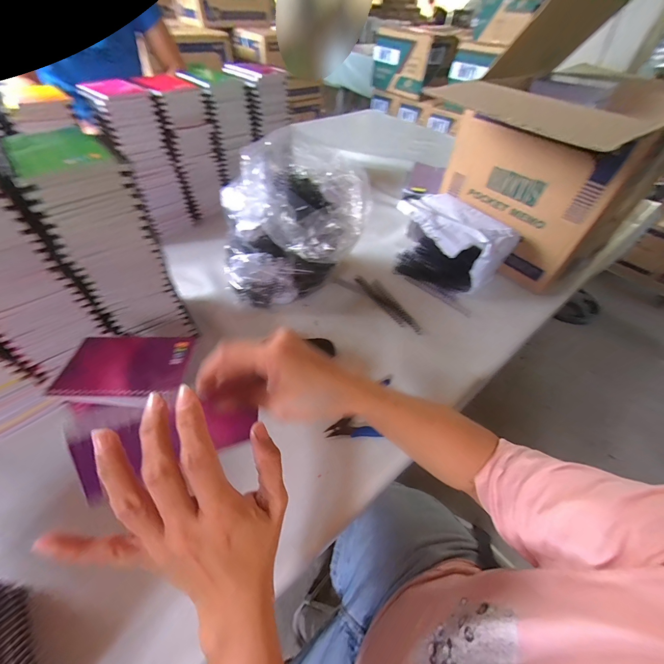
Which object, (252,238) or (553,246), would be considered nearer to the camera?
(252,238)

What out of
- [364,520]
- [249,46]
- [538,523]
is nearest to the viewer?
[538,523]

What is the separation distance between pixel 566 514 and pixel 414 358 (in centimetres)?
28.6

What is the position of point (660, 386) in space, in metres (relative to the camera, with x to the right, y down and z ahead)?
(1.486, 0.247, 1.339)

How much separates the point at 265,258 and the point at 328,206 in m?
0.135

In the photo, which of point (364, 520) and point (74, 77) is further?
point (74, 77)

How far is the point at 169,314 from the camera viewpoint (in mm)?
444

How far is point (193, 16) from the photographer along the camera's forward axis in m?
1.390

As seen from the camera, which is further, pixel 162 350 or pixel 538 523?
pixel 162 350

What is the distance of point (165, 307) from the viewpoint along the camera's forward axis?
1.424 ft

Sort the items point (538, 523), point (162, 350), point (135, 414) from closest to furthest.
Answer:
1. point (538, 523)
2. point (135, 414)
3. point (162, 350)

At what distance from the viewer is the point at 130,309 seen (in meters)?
0.407

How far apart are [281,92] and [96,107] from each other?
36.5 cm

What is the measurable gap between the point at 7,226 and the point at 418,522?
24.59 inches

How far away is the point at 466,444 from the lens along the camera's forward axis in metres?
0.304

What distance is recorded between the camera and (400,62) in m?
1.664

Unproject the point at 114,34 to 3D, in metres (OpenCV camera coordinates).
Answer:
(-0.556, -0.761, 0.759)

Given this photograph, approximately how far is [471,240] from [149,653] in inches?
25.84

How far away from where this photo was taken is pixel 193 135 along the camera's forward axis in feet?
2.087

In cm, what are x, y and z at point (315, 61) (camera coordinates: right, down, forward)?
(-8.8, -148.1, 162.4)

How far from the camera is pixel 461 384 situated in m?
0.453

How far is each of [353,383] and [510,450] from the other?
0.178m

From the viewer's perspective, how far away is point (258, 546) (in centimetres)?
19.2
